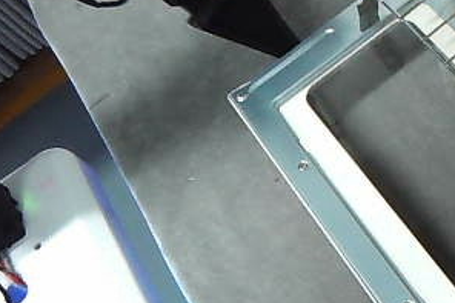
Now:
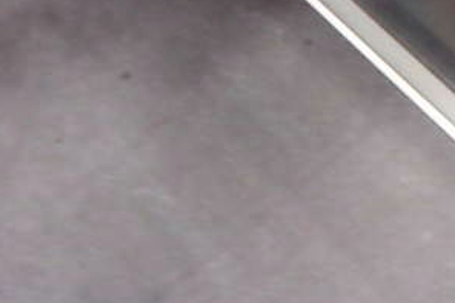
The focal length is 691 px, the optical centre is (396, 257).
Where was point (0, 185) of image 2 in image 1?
[225, 216]
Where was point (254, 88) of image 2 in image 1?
out of view
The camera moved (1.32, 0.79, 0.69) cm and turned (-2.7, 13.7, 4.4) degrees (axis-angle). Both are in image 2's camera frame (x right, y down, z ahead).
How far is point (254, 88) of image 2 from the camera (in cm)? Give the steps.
In image 1: out of view, so can't triangulate
Estimated depth: about 43.7 cm
